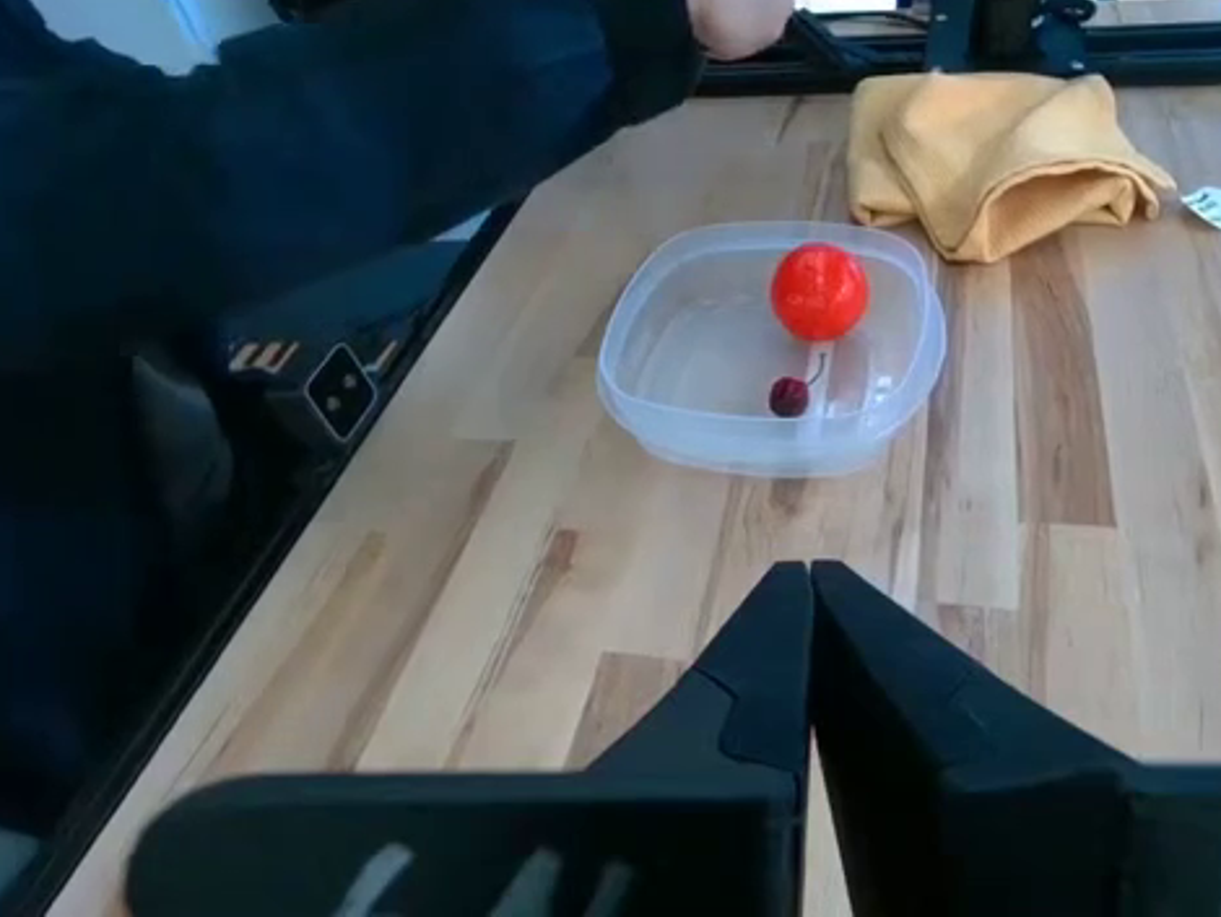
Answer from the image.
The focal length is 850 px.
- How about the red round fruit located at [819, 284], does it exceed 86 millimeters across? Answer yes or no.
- No.
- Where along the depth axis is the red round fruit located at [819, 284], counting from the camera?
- Close to 18.0 inches.
